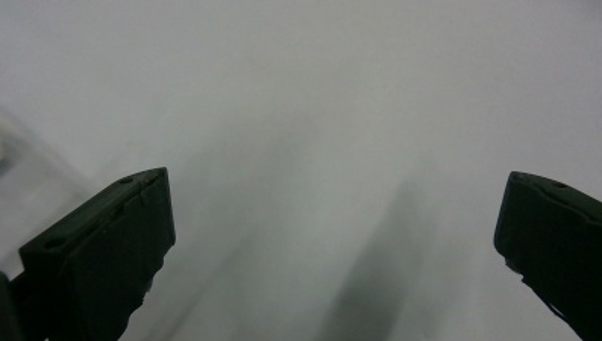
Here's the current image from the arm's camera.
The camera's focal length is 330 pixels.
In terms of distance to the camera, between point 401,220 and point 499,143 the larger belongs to point 499,143.
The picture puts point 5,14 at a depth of 16.3 centimetres.
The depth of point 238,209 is 13.3 centimetres.
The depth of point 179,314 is 11.5 centimetres.
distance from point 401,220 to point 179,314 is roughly 9.3 centimetres
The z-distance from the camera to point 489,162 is 15.7 centimetres.
